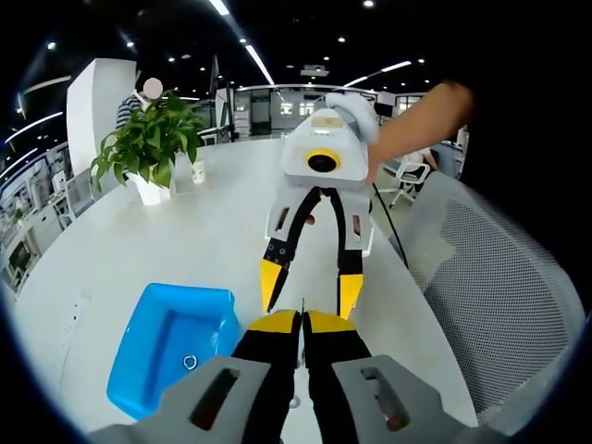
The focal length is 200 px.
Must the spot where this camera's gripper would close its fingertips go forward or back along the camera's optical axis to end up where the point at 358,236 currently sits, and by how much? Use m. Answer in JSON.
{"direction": "forward", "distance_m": 0.056}

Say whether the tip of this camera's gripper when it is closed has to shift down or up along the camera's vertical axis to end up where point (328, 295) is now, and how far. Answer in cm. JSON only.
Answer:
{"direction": "down", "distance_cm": 3.9}

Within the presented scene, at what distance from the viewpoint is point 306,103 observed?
5.154 metres

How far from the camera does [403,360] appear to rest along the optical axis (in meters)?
0.154

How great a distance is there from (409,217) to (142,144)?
648 mm

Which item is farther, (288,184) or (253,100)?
(253,100)

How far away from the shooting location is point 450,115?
198 mm

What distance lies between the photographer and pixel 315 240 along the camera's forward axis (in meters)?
0.350

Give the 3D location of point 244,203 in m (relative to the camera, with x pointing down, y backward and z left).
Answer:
(-0.048, -0.484, 0.140)

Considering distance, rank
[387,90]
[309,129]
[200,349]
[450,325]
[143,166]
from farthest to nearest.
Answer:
[387,90]
[143,166]
[450,325]
[200,349]
[309,129]

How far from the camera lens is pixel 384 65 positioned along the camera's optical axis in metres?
3.347

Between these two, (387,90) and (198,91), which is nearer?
(198,91)

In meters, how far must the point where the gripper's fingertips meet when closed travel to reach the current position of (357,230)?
0.091

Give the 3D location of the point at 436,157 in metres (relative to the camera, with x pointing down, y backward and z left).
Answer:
(-1.185, -2.789, -2.493)

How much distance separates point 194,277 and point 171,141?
39.9 centimetres

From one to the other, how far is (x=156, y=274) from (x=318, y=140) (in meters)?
0.325

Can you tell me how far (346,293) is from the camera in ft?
0.514

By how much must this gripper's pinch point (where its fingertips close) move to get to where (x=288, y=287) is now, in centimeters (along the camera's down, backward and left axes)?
(3.1, -14.5, 1.9)

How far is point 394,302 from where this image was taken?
22.8 cm

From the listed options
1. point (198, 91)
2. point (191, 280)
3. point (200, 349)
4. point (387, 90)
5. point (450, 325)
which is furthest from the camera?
point (387, 90)

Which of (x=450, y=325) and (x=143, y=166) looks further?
(x=143, y=166)

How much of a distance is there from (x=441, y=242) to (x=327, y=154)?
0.249 m

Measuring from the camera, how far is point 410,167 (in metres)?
1.755

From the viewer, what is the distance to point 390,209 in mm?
2058

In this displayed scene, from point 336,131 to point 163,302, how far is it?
271 mm

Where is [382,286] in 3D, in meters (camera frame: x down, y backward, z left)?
(0.092, -0.254, -0.120)

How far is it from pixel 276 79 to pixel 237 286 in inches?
246.47
